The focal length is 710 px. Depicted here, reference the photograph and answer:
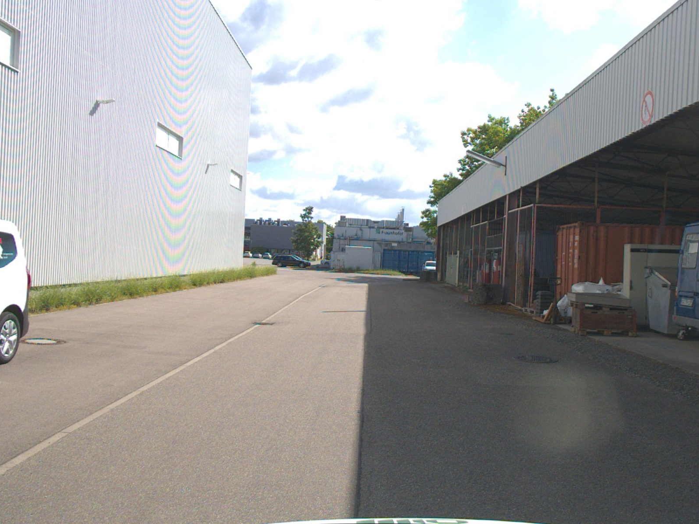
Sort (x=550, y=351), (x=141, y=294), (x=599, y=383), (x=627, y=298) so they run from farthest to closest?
(x=141, y=294), (x=627, y=298), (x=550, y=351), (x=599, y=383)

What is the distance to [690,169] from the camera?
83.6 feet

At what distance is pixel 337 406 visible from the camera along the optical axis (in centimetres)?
728

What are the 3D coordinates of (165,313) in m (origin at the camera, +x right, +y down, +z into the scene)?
(-4.54, 1.22, 17.61)

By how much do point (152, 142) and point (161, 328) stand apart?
56.5 feet

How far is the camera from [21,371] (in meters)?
8.77

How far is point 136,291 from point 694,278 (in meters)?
15.1

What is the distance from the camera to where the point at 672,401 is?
25.5 feet

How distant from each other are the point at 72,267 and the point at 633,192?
82.1ft

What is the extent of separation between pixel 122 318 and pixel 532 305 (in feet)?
40.2

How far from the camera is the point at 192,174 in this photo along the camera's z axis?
36830 millimetres

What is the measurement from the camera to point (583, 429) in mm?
6544

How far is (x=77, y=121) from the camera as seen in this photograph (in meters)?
22.5

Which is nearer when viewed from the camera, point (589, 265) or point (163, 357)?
point (163, 357)

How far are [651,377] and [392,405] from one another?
4.19m

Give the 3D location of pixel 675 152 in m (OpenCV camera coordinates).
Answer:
(10.14, -3.25, 21.62)

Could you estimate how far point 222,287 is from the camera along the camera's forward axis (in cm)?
3004

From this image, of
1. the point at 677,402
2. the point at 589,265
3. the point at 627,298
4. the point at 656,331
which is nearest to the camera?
the point at 677,402

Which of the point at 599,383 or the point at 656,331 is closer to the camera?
the point at 599,383

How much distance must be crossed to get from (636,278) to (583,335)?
236 centimetres

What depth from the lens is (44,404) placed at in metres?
7.18

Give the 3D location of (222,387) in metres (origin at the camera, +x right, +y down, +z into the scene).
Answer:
(-1.50, 1.41, 8.39)

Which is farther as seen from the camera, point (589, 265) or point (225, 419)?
point (589, 265)
